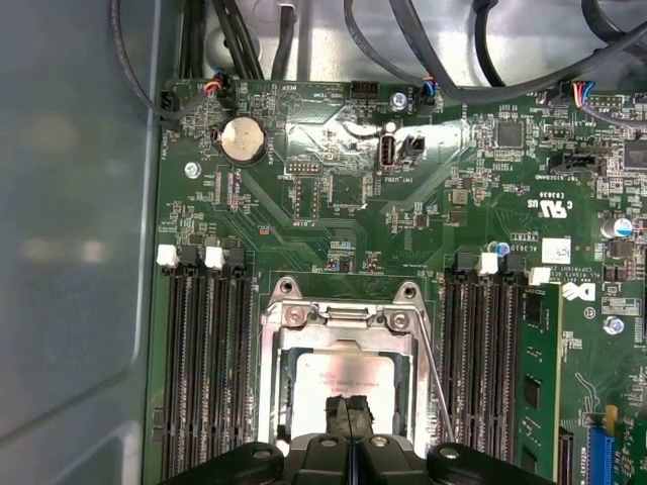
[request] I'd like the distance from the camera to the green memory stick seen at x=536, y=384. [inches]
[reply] 6.3 inches
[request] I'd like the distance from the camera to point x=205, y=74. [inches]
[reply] 8.0 inches
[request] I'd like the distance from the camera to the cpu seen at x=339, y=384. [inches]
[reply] 6.8 inches
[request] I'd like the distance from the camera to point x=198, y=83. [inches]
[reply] 7.4 inches
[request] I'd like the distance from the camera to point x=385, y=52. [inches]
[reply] 7.9 inches
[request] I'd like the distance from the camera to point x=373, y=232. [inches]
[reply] 7.2 inches
